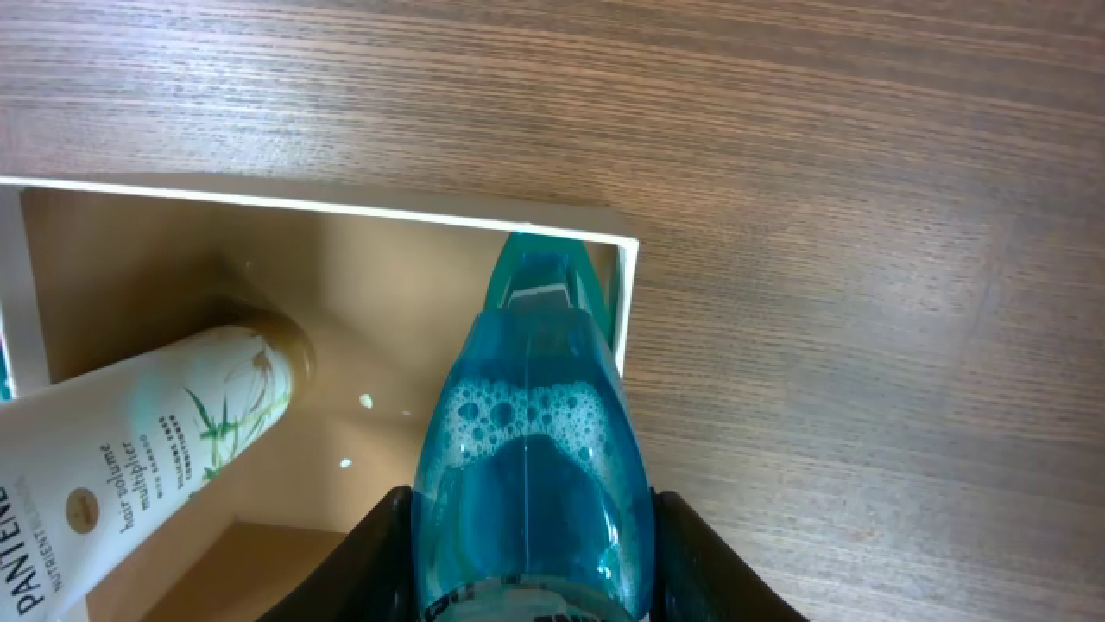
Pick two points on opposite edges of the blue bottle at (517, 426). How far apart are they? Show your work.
Physical size ≈ 2.9 cm
Opposite edges: (431, 426), (631, 428)
Size in the image = √((631 - 431)² + (428 - 426)²) = 200 px
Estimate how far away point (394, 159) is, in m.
0.248
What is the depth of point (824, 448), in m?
0.272
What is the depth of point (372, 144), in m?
0.248
